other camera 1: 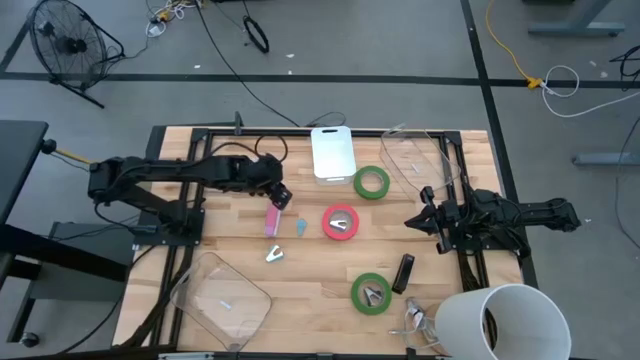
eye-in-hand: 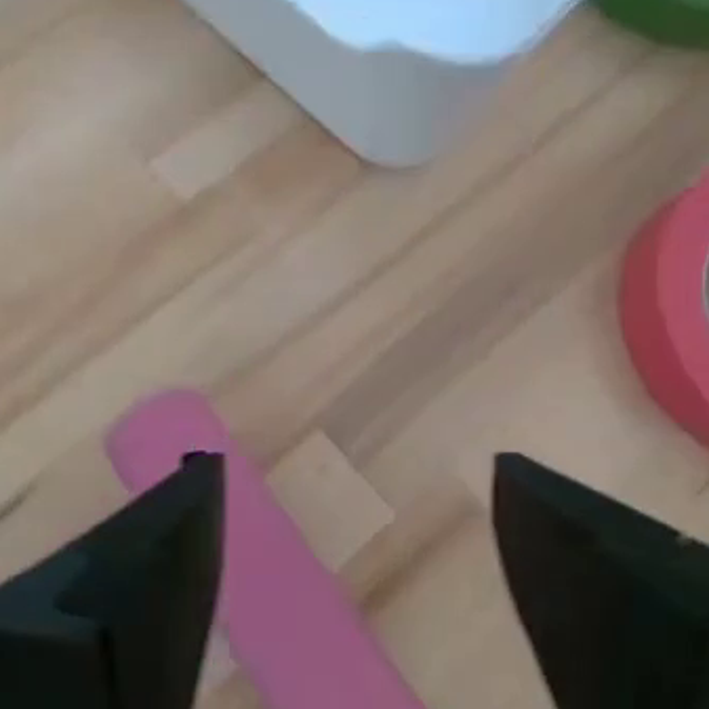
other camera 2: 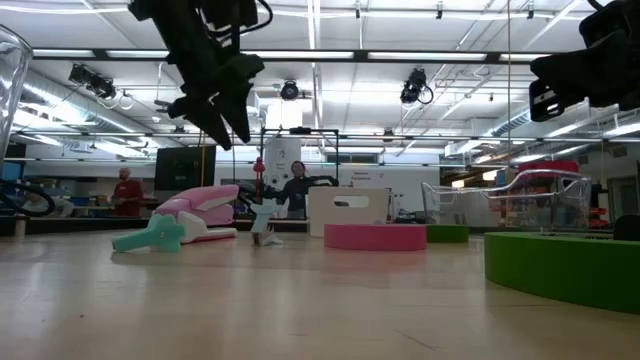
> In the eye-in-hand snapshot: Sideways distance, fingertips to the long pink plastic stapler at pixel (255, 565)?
0.02 m to the left.
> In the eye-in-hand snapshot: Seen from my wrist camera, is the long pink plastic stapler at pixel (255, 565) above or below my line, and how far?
The long pink plastic stapler at pixel (255, 565) is 0.05 m down.
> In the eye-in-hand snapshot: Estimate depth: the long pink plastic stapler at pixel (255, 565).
Somewhere near 0.18 m.
